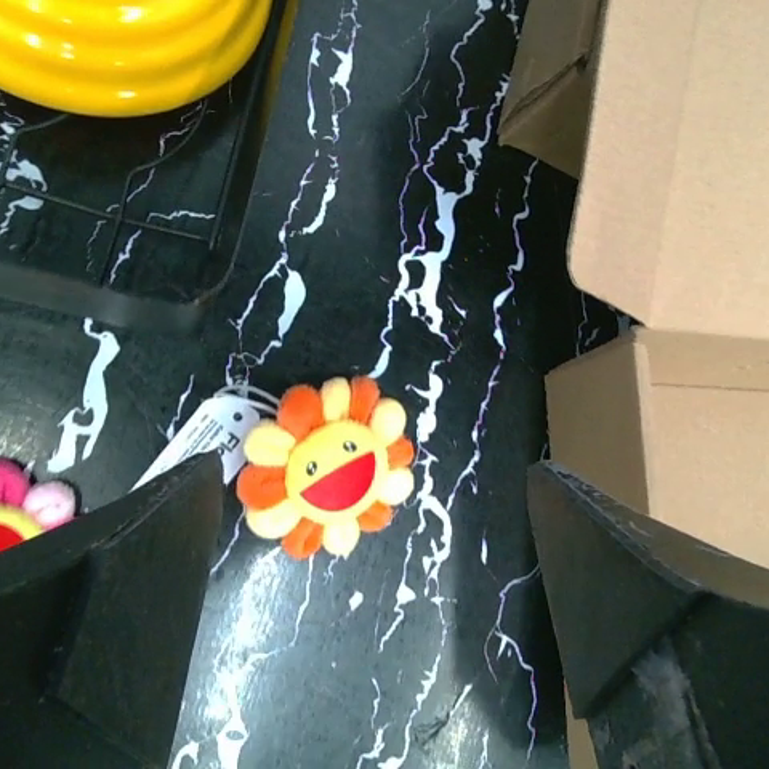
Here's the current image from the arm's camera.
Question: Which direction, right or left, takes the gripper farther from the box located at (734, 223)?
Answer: left

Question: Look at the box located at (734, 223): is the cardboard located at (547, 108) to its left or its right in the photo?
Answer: left

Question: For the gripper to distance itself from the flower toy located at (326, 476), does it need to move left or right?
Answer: right

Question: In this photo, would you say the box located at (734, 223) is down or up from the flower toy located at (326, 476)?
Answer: up

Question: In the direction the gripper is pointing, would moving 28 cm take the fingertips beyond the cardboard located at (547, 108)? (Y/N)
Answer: Y

